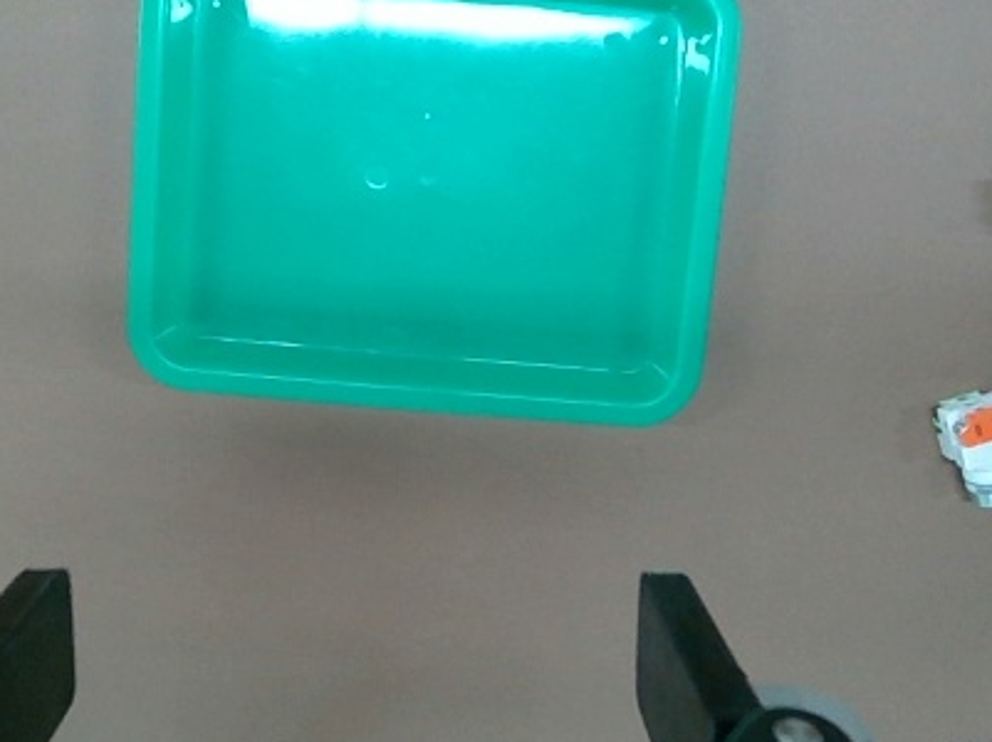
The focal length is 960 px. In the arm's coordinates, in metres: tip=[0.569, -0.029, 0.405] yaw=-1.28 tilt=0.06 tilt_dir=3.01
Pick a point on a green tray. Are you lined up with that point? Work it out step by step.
Green tray: at (424, 174)
Where the gripper would land: (419, 234)
Error right in the picture ≈ 0.004 m
Error up in the picture ≈ 0.036 m
Picture right, in the arm's axes = (cos(yaw), sin(yaw)) = (cos(-1.28), sin(-1.28)) = (0.287, -0.958)
Picture up, in the arm's axes = (-sin(yaw), cos(yaw)) = (0.958, 0.287)
Move = error right × picture right + error up × picture up = 0.004 × (0.287, -0.958) + 0.036 × (0.958, 0.287) = (0.036, 0.006) m
Target = tip + move = (0.569, -0.029) + (0.036, 0.006) = (0.605, -0.023) m
Distance to move = √(0.036² + 0.006²) = 0.036 m
Lined up (within 0.02 m)? 0.036 ≥ 0.02, so no
